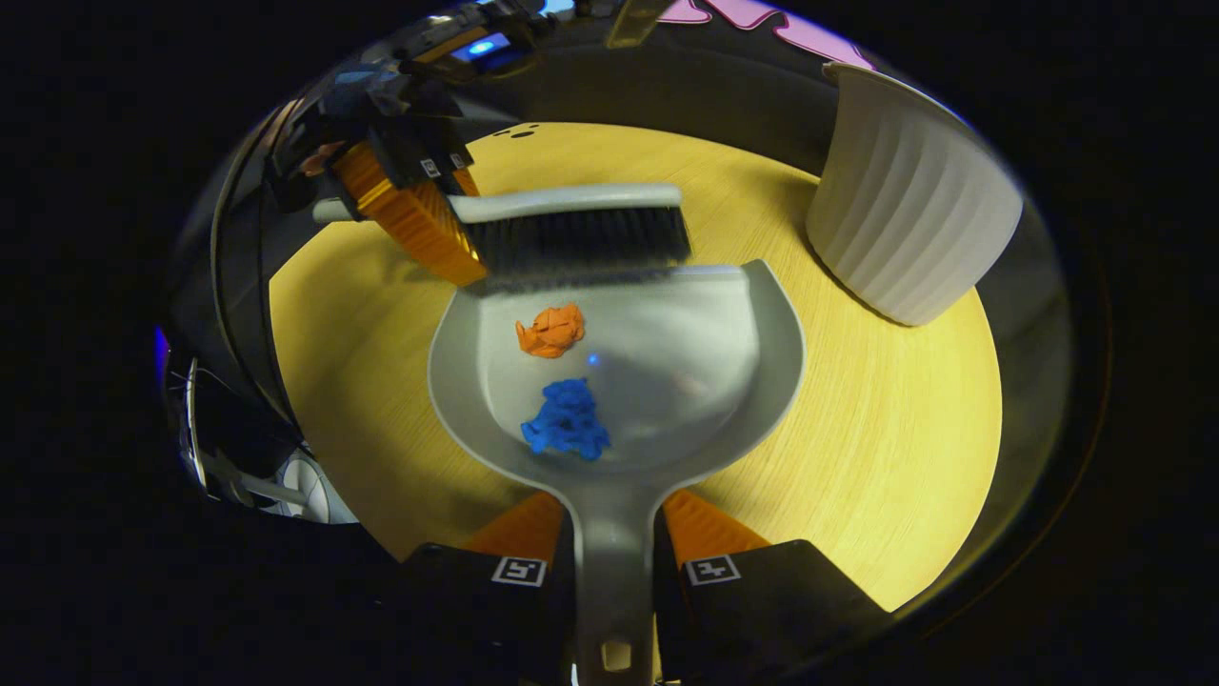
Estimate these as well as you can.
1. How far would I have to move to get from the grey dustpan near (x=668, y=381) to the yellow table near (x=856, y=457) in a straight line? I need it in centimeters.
Around 13.0cm.
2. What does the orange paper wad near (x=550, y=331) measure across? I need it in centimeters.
4.0cm
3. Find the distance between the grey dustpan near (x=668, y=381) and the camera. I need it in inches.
Roughly 6.2in.
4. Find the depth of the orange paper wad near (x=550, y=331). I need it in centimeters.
It's about 16.7cm away.
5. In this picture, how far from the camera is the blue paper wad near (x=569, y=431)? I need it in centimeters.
That's 14.5cm.
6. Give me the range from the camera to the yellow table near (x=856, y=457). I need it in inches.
It's roughly 4.9in from the lens.
